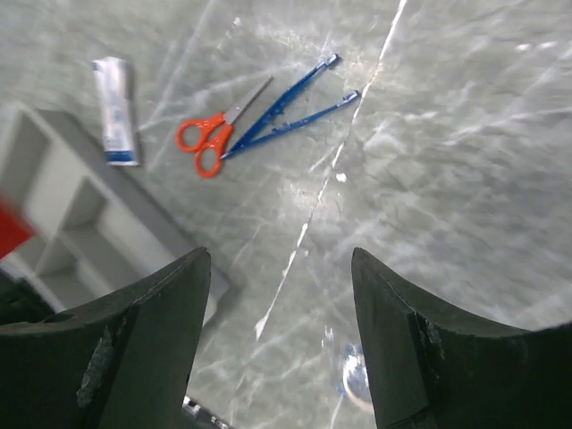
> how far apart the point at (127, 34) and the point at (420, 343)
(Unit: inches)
approx. 11.9 inches
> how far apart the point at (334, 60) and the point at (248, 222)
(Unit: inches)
approx. 5.1 inches
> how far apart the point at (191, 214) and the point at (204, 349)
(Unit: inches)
approx. 4.9 inches
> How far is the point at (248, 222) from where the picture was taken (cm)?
approx. 26.8 centimeters
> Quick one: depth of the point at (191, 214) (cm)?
approx. 28.6 centimeters
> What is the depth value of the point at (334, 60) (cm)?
approx. 21.9 centimeters
